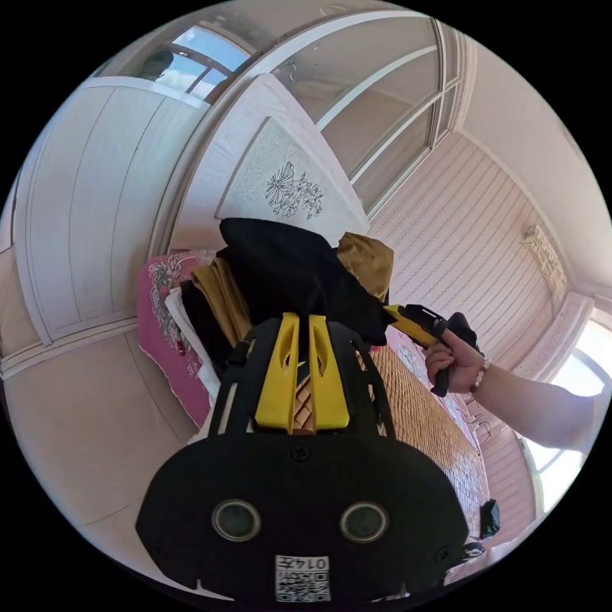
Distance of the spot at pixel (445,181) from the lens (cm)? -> ~141.3 cm
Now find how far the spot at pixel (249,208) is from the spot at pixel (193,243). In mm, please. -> ~227 mm
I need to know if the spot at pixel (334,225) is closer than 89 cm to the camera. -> no
